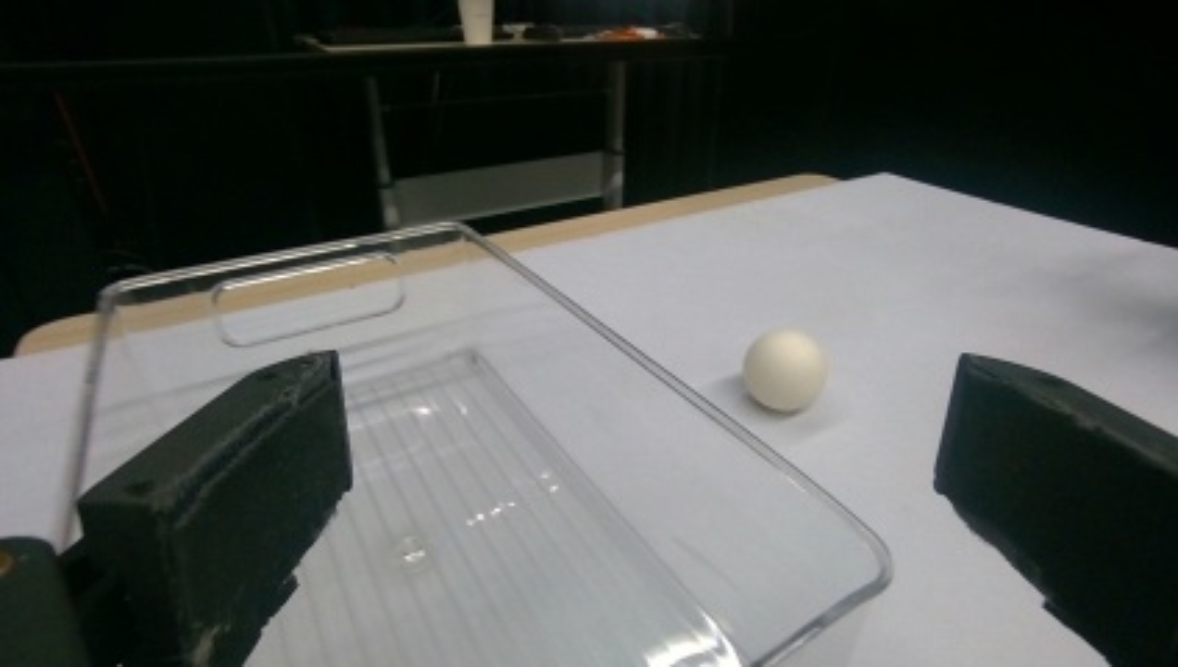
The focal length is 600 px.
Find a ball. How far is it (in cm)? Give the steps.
Location: (784, 371)
Edges: (743, 371), (826, 371)
Apparent size = 826 - 743 = 83 px
Real size ≈ 3.9 cm
Distance from the camera = focal length · real size / apparent size = 600 · 3.9 / 83 = 28.2 cm
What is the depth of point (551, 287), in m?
0.242
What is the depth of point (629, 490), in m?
0.241
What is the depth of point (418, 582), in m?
0.211
